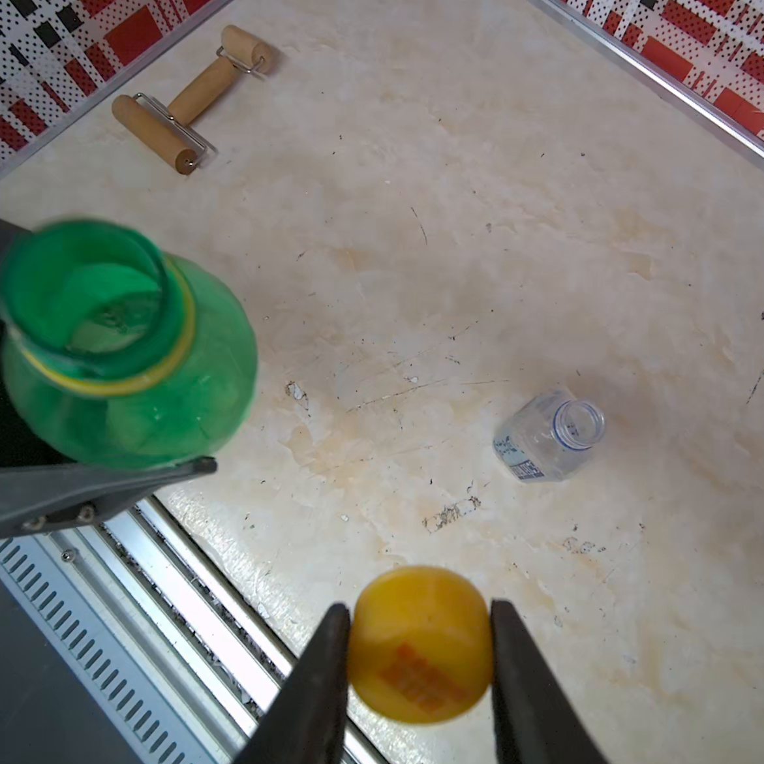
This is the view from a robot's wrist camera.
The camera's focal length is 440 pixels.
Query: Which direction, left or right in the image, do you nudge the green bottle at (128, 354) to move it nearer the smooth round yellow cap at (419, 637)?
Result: Right.
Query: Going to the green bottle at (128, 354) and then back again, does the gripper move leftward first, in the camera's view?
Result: Yes.
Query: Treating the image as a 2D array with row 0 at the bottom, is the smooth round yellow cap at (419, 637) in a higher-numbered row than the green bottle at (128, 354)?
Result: No.
